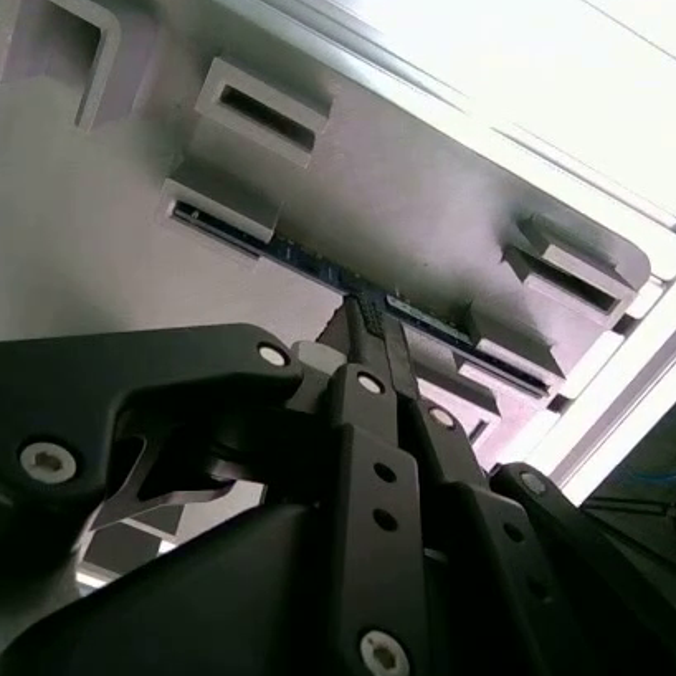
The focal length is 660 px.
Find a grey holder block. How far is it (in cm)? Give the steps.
Location: (235, 99)
Edges: (203, 84), (316, 139)
Span in the image = √((316 − 203)² + (139 − 84)²) = 126 px
Real span ≈ 3.6 cm
Depth = focal length × real span / span in the image = 660 × 3.6 / 126 = 18.9 cm
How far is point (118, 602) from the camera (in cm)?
6.6
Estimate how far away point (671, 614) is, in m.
0.101
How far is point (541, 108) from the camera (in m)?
0.203
